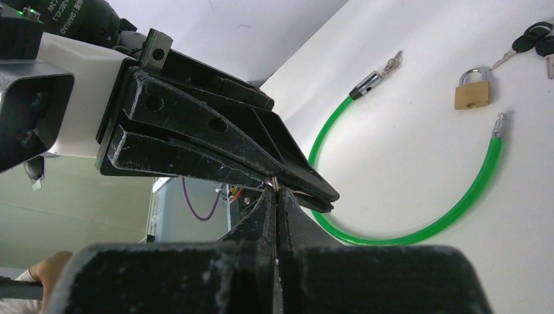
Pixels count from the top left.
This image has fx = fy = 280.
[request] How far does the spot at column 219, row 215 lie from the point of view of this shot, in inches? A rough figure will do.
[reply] Maybe 27 in.
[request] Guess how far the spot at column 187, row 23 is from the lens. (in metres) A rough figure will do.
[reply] 0.69 m, roughly.
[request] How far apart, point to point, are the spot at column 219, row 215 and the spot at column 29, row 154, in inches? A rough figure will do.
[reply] I get 22 in.
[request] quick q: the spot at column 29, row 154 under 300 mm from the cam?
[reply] yes
